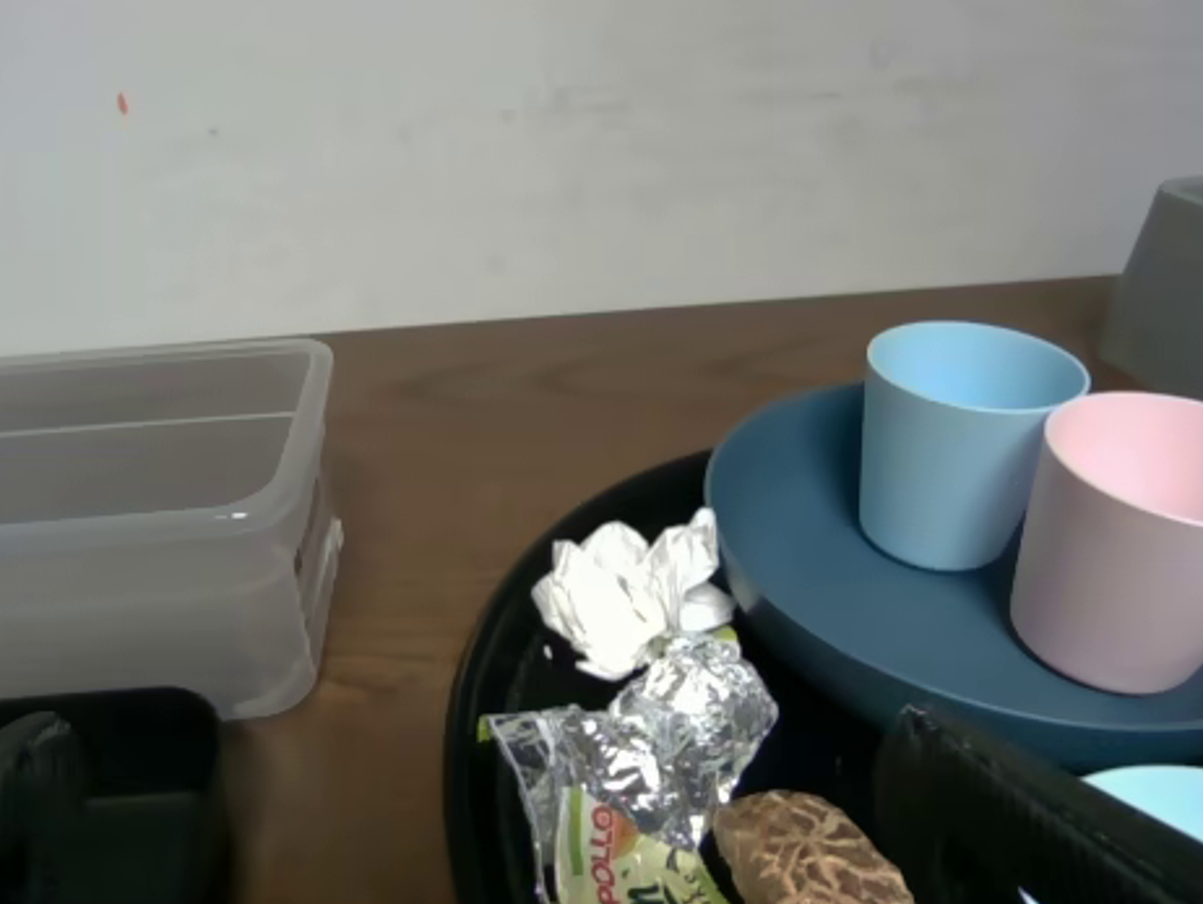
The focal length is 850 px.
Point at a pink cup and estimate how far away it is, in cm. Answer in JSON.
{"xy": [1167, 517], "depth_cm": 23.6}
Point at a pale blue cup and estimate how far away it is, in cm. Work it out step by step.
Location: (972, 379)
Edges: (962, 569), (982, 327)
Apparent span = √((982 − 962)² + (569 − 327)²) = 243 px
Physical span ≈ 9.8 cm
Distance = focal length × physical span / apparent span = 850 × 9.8 / 243 = 34.3 cm
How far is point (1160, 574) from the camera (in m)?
0.248
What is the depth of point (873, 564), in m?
0.353
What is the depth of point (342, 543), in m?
0.401
